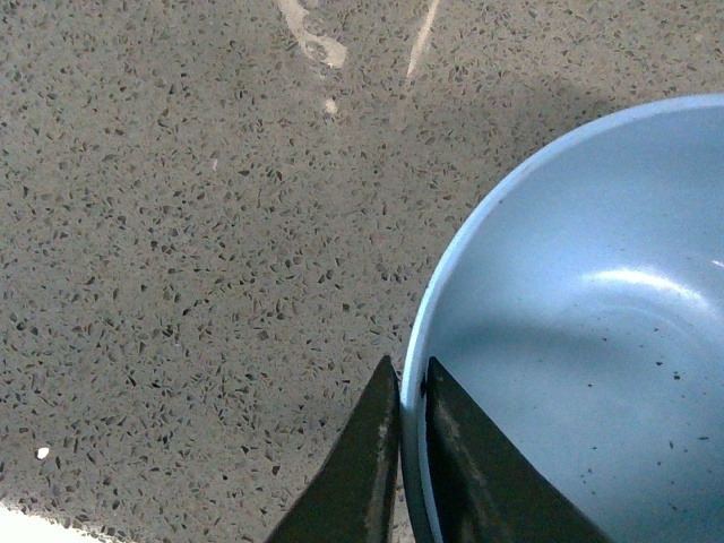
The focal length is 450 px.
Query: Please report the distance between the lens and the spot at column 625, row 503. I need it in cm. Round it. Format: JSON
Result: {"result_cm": 12}
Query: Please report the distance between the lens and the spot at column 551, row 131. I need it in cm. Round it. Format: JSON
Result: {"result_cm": 16}
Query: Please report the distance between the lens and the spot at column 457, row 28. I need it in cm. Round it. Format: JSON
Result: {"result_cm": 17}
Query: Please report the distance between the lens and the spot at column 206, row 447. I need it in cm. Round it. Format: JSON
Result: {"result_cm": 13}
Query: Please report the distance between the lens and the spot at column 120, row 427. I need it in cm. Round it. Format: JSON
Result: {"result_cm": 13}
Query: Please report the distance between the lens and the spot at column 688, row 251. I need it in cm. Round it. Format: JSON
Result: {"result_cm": 12}
